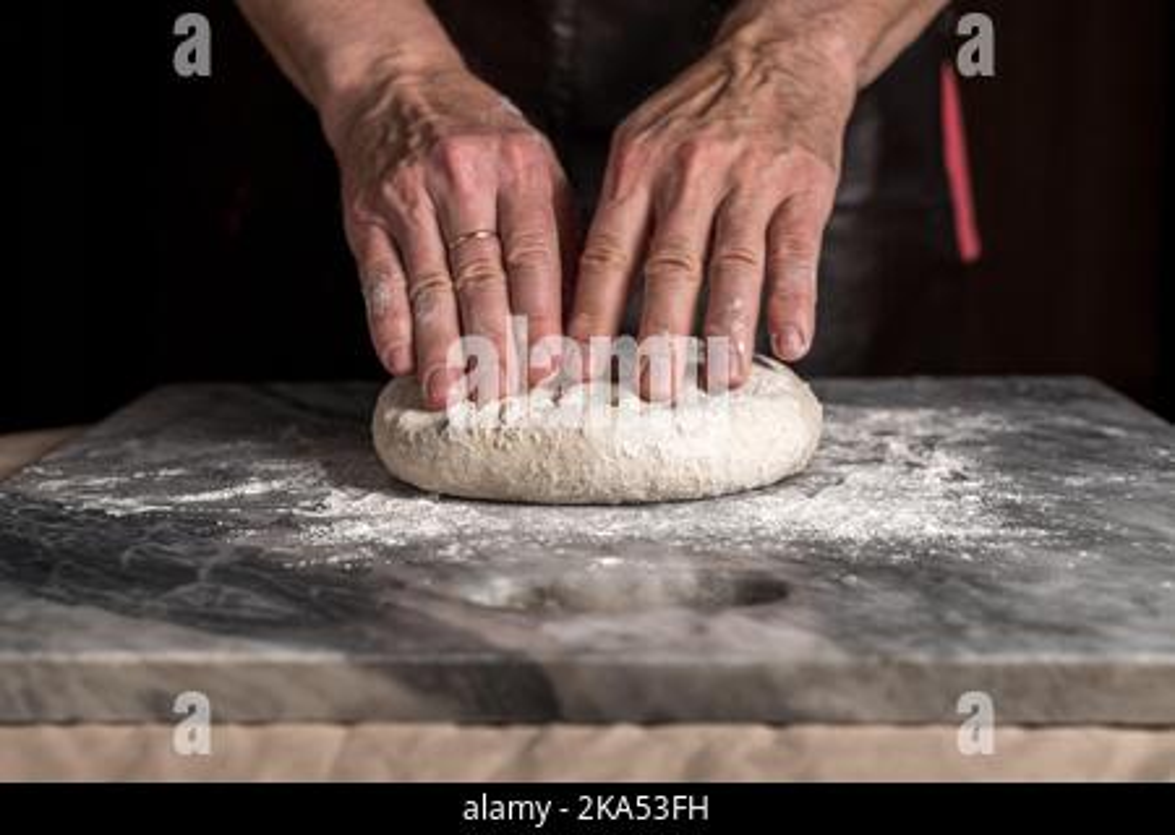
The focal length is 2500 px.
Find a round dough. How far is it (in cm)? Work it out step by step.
Position in the image: (604, 442)
Endpoints: (379, 447), (818, 437)
Apparent size = √((818 − 379)² + (447 − 437)²) = 439 px
True size ≈ 22.5 cm
Depth = focal length × true size ÷ apparent size = 2500 × 22.5 ÷ 439 = 128.1 cm
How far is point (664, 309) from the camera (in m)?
1.328
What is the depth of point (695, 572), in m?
1.170
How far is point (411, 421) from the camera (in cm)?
130.7
